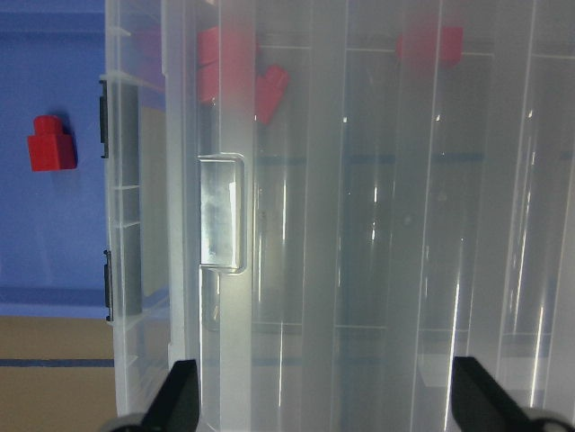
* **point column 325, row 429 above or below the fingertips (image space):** Below.
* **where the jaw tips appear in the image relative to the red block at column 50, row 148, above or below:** Below.
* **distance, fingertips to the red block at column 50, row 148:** 39.7 cm.
